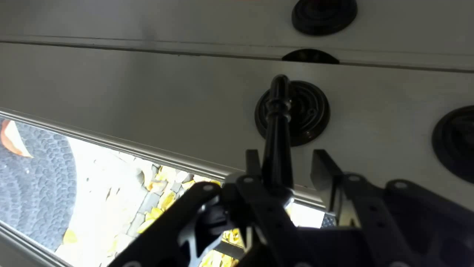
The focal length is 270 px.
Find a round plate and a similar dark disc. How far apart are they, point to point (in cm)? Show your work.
Round plate: at (313, 118), depth ≈ 22.4 cm
Similar dark disc: at (457, 144), depth ≈ 18.5 cm
Difference across the image ≈ 9.0 cm
Depth difference = 22.4 - 18.5 = 3.9 cm
Distance = √(difference across the image² + depth difference²) = √(9.0² + 3.9²) = 9.8 cm
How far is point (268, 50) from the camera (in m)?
0.291
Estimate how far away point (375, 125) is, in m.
0.215
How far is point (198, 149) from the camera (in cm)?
25.1
